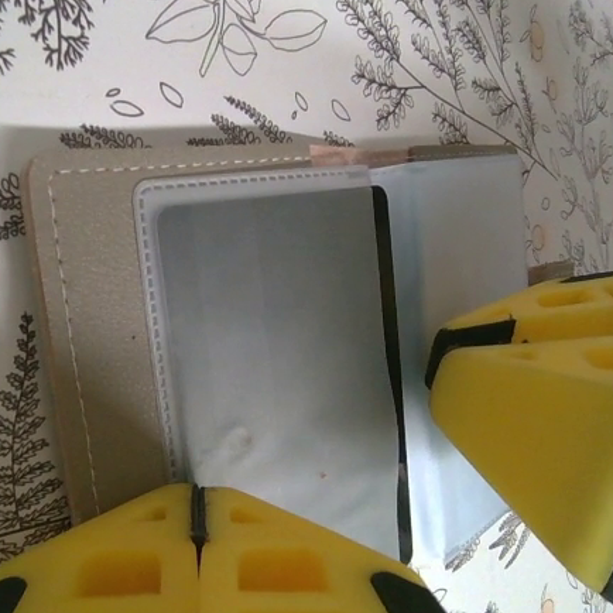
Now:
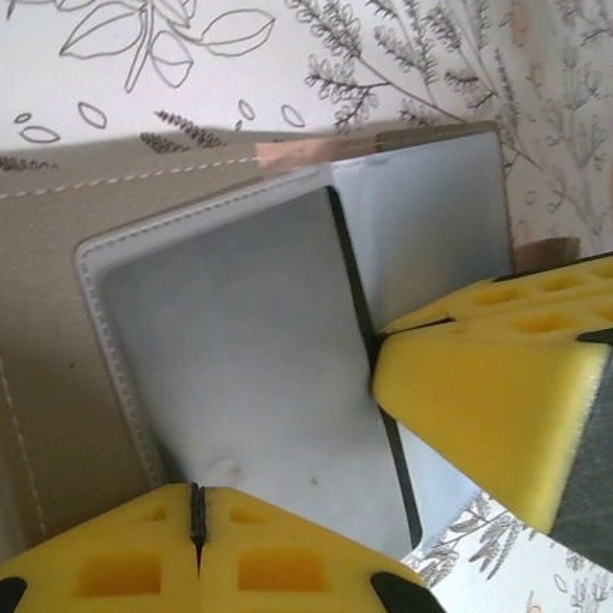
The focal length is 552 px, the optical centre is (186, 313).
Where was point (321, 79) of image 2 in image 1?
[365, 78]
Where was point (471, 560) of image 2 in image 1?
[491, 547]
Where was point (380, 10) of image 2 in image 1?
[416, 19]
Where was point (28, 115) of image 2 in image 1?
[118, 90]
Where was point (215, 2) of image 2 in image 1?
[276, 1]
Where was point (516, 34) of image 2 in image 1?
[533, 50]
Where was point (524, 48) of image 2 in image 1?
[541, 64]
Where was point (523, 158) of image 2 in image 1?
[539, 166]
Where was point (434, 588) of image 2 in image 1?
[452, 575]
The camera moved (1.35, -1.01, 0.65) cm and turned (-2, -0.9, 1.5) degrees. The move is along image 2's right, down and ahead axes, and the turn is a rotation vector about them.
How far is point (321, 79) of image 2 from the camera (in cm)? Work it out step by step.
In image 1: (365, 78)
Lens distortion: small
Corrected for the turn = (365, 78) rotated by (2, 0.9, -1.5) degrees = (371, 49)
Parallax in x = 371 - 321 = 50 px
Pixels from centre = 371 - 186 = 185 px
Depth = (focal length * move right - pixels from centre * move ahead) / parallax = (552 * 1.35 - 185 * 0.65) / 50 = (745.2 - 120.25) / 50 = 624.95 / 50 = 12.5 cm
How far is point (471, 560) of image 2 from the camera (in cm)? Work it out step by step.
In image 1: (491, 547)
Lens distortion: small
Corrected for the turn = (491, 547) rotated by (2, 0.9, -1.5) degrees = (504, 518)
Parallax in y = 518 - 560 = -42 px
Pixels from centre = 518 - 313 = 205 px
Depth = (focal length * move down - pixels from centre * move ahead) / parallax = (552 * (-1.01) - 205 * 0.65) / (-42) = (-557.52 - 133.25) / (-42) = -690.77 / (-42) = 16.4 cm
